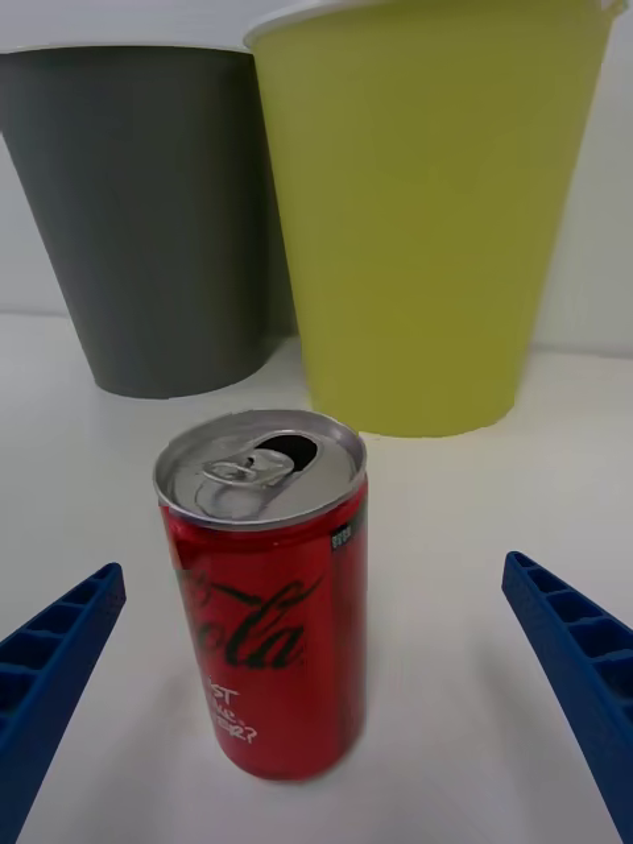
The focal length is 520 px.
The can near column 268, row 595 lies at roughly 11.4 cm from the camera.
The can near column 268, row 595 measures 4.7 cm across.
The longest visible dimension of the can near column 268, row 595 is 10.8 cm.
